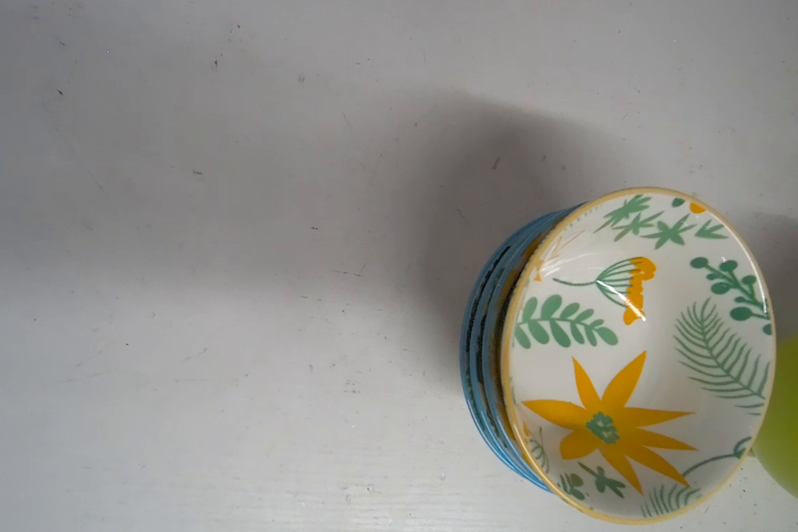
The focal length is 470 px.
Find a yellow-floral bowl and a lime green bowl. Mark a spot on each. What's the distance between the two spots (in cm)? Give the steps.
Yellow-floral bowl: at (639, 319), depth ≈ 22.3 cm
Lime green bowl: at (782, 449), depth ≈ 26.1 cm
Offset in the image plane ≈ 12.4 cm
Depth offset = 26.1 − 22.3 = 3.8 cm
Straight-line distance = √(offset in the image plane² + depth offset²) = √(12.4² + 3.8²) = 13.0 cm
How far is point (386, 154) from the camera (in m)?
0.251
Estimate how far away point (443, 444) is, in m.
0.259
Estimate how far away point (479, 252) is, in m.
0.263
